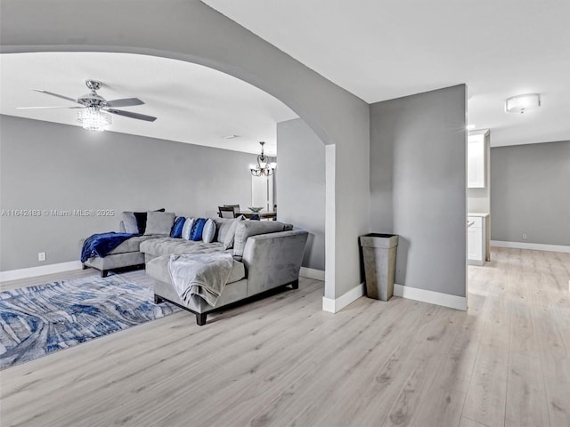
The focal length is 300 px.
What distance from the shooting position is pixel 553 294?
374 centimetres

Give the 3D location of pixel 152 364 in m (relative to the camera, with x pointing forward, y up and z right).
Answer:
(2.26, -1.13, -0.99)

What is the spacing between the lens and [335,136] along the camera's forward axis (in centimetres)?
324

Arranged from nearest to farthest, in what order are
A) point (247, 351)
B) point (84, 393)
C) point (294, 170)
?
point (84, 393) → point (247, 351) → point (294, 170)

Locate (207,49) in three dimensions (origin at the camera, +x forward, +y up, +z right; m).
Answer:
(1.91, 1.04, -0.49)

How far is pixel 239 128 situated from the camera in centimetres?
557

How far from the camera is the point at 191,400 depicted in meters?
1.85

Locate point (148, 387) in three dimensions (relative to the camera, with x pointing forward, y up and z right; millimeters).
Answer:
(1981, -1145, -899)

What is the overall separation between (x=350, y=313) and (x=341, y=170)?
1559mm

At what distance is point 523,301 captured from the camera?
11.6 feet

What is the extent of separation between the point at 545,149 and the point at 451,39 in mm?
6194

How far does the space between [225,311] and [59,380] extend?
4.94 ft

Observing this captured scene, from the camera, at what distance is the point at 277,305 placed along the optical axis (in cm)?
345

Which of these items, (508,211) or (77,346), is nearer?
(77,346)

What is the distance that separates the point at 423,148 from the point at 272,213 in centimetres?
392

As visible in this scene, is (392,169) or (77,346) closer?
(77,346)

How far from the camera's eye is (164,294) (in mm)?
3354

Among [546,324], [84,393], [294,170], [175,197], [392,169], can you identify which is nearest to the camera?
[84,393]

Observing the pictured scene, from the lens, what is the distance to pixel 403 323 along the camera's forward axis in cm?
295

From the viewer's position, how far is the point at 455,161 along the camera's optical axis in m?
3.29

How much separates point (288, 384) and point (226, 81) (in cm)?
296

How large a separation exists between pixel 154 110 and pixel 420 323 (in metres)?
4.42

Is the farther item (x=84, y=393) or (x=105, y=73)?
(x=105, y=73)
